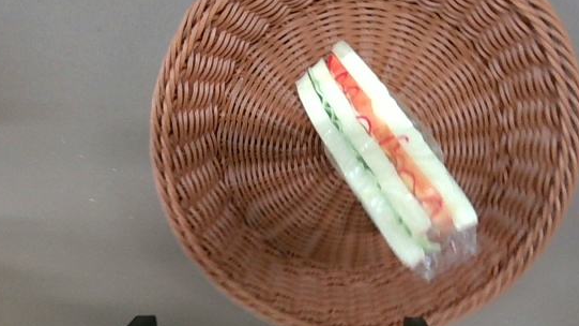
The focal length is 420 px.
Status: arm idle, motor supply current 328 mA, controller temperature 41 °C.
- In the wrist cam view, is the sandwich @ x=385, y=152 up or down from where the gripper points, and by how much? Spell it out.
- up by six centimetres
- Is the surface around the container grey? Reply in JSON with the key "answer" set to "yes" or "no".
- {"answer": "yes"}
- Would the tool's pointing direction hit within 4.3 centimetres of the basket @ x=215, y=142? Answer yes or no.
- no
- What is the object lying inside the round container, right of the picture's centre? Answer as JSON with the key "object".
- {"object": "sandwich"}
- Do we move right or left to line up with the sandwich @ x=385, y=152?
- right
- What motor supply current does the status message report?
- The motor supply current is 328 mA.
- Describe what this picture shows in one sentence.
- A plastic-wrapped sandwich with red and green fillings lies in a round brown wicker basket on a grey surface.
